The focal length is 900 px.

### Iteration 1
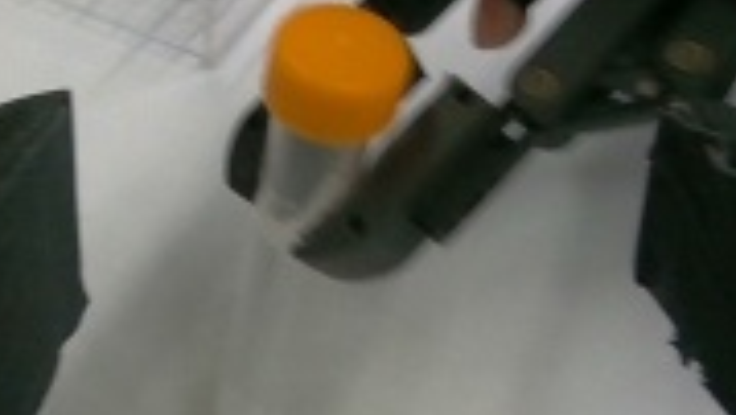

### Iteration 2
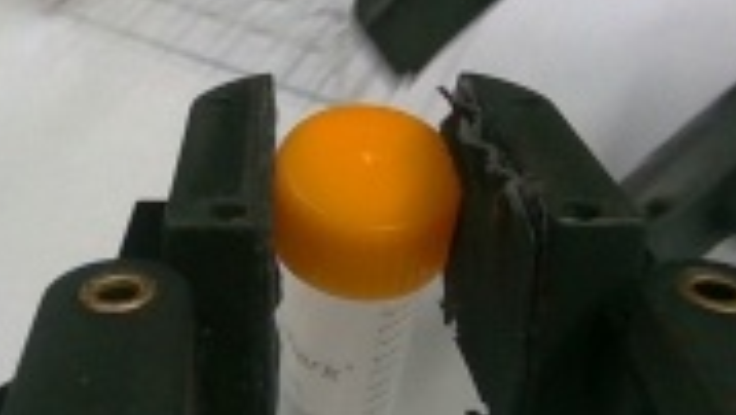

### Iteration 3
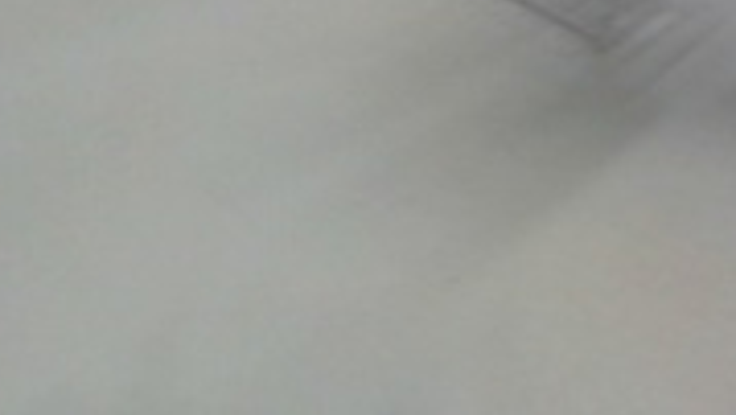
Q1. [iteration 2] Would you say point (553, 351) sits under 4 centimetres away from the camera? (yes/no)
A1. No.

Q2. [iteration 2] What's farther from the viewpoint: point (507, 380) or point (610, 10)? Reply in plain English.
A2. Between point (507, 380) and point (610, 10), the object deeper in the scene is point (610, 10).


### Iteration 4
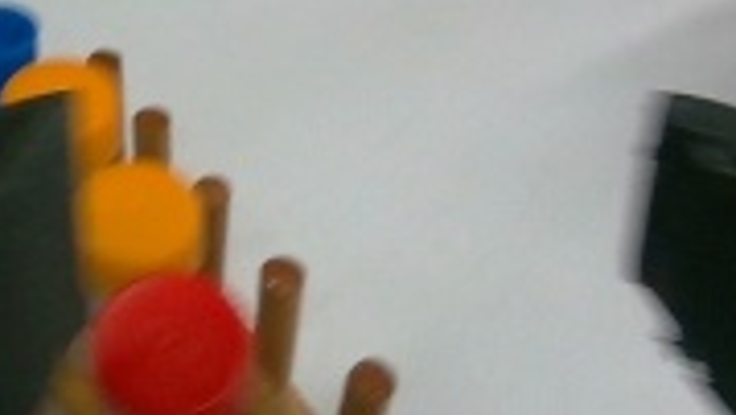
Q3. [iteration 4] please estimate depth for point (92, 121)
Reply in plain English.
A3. From the lens, point (92, 121) is about 16.4 centimetres away.

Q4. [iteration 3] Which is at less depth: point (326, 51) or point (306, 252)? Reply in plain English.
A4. Between point (306, 252) and point (326, 51), the nearer to the camera turns out to be point (306, 252).

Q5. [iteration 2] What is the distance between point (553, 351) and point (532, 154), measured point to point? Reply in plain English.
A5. The segment joining point (553, 351) and point (532, 154) has a length of 1.8 centimetres.

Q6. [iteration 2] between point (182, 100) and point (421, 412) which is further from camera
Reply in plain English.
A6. Of the pair point (182, 100) and point (421, 412), the one farther out is point (182, 100).

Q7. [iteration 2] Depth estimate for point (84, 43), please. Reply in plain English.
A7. Along the camera's viewing axis, point (84, 43) is 38.4 centimetres out.

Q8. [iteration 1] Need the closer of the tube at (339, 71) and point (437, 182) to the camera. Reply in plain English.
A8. In the depth comparison of the tube at (339, 71) and point (437, 182), the closer one is the tube at (339, 71).

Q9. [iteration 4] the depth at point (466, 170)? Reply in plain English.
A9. The estimated depth of point (466, 170) from the camera is 33.3 centimetres.

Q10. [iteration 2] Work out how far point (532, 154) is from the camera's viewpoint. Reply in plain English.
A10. The picture puts point (532, 154) at a depth of 8.4 centimetres.

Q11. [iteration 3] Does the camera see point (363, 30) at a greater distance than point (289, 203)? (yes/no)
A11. Yes.

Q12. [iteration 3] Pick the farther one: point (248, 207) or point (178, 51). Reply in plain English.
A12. Comparing point (248, 207) with point (178, 51), the object at greater depth is point (178, 51).

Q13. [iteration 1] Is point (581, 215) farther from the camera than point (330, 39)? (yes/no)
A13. Yes.

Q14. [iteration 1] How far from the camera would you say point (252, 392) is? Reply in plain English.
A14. Point (252, 392) sits 25.4 centimetres from the camera.

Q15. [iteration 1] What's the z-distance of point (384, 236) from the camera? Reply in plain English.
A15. Seen from the camera, point (384, 236) lies at a depth of 15.5 centimetres.

